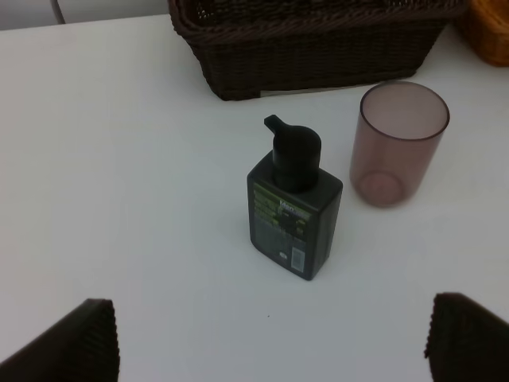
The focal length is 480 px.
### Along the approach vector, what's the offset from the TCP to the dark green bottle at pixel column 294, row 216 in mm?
199 mm from the fingertips.

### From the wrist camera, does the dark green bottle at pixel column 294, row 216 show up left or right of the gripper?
Should be right.

